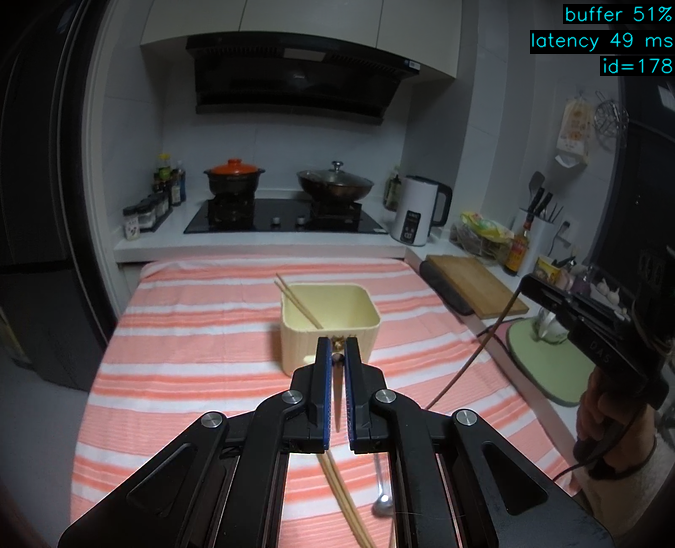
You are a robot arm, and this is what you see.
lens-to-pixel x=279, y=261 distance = 0.781m
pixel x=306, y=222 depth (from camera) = 0.984m
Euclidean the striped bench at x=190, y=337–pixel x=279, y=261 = 0.375m
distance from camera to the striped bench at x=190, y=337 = 0.481m
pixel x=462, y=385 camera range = 0.466m
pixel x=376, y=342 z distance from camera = 0.555m
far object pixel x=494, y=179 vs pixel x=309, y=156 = pixel x=309, y=156
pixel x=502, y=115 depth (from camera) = 0.791m
